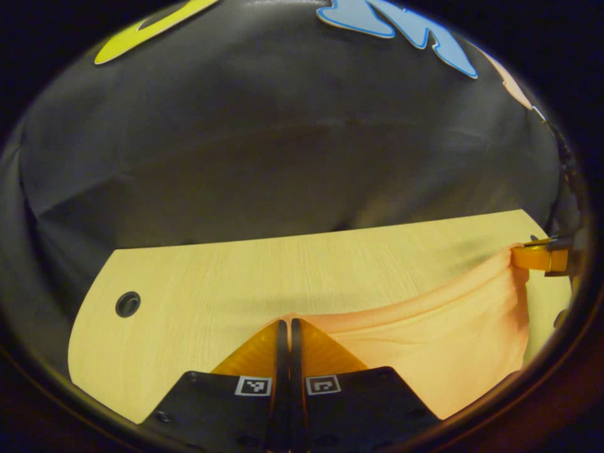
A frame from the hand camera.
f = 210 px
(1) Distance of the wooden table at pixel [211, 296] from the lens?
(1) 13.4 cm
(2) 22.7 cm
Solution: (2) 22.7 cm
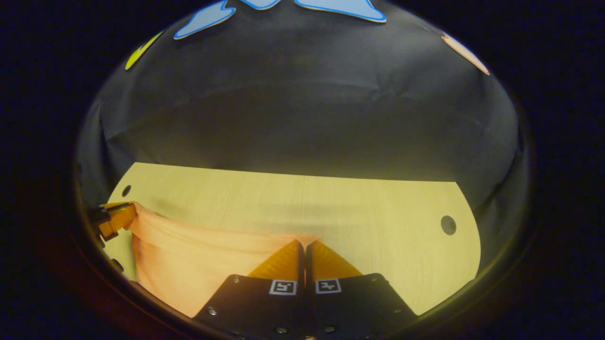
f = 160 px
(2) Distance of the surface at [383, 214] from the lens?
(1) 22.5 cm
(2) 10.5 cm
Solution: (1) 22.5 cm
